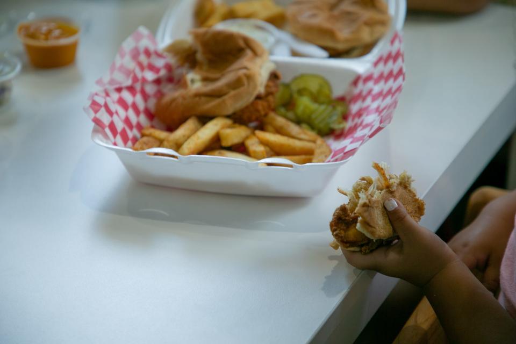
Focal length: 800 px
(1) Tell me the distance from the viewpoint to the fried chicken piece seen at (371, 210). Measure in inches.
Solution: 20.3 in
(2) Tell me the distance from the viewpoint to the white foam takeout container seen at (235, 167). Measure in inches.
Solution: 22.9 in
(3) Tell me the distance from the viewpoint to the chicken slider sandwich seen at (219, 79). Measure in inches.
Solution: 26.6 in
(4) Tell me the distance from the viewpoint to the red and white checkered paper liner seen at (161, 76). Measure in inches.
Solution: 28.1 in
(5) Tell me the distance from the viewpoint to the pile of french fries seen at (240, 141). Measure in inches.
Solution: 25.2 in
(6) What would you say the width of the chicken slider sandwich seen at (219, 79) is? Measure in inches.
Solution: 4.0 in
